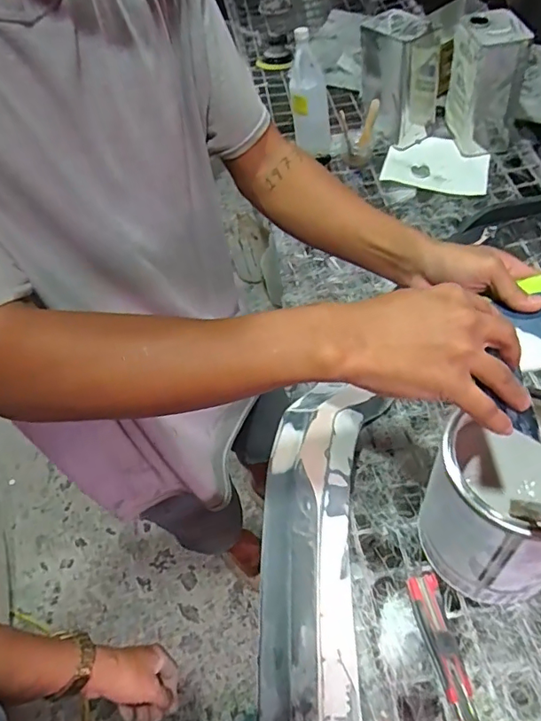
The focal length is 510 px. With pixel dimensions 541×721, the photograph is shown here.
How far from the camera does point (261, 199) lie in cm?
60.9

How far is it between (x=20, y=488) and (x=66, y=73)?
1481 millimetres

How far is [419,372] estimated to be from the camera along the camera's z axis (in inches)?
13.40

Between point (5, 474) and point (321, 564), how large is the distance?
4.467 ft

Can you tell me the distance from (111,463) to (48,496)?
108.2cm

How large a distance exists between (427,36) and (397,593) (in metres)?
1.081

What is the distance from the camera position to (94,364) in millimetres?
336

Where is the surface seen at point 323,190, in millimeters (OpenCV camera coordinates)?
(59, -190, 562)

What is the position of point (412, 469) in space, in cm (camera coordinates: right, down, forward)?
(20.2, 15.3, 72.2)

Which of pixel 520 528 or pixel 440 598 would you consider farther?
pixel 440 598

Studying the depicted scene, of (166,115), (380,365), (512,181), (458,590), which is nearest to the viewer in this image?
(380,365)

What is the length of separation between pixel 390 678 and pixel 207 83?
66.6 cm

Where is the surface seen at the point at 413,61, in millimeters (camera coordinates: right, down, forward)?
(315, -658, 1086)

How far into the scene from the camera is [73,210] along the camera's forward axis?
0.454 m

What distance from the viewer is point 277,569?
0.600 meters

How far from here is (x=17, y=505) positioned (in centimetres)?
159.3

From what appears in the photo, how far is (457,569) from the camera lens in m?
0.583

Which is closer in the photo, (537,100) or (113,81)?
(113,81)

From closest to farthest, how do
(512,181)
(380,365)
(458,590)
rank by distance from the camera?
1. (380,365)
2. (458,590)
3. (512,181)

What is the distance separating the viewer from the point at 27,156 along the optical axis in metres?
0.402

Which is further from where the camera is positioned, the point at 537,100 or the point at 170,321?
the point at 537,100

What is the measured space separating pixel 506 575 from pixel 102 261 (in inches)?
20.33

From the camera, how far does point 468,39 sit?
3.382ft
